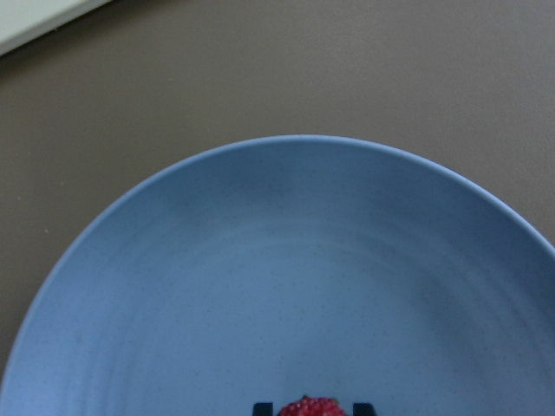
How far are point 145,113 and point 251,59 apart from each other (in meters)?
0.059

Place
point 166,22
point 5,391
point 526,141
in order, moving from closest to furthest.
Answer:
point 5,391
point 526,141
point 166,22

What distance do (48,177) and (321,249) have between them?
14.0 centimetres

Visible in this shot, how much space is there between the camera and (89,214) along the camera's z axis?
193 mm

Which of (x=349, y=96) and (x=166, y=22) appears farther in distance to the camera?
(x=166, y=22)

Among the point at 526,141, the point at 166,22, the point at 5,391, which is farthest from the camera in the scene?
the point at 166,22

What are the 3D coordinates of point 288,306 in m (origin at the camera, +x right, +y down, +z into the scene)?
(0.004, 0.041, 0.165)

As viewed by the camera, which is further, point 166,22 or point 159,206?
point 166,22

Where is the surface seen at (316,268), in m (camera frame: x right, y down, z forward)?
(0.016, 0.026, 0.166)

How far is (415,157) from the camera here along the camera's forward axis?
0.491 feet

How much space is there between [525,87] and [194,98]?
0.151 m

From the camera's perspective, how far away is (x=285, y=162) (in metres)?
0.156

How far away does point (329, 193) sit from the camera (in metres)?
0.161

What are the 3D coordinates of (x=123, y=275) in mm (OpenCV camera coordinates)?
(-62, 28, 161)

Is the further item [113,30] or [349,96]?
[113,30]

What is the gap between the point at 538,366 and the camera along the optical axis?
0.139m

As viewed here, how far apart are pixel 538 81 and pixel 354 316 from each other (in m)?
0.131

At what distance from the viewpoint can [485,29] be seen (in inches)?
7.19

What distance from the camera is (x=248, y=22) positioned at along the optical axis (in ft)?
0.656

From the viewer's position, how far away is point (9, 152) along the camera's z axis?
20.5cm

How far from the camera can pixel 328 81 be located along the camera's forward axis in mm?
188

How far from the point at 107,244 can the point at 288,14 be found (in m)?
0.137
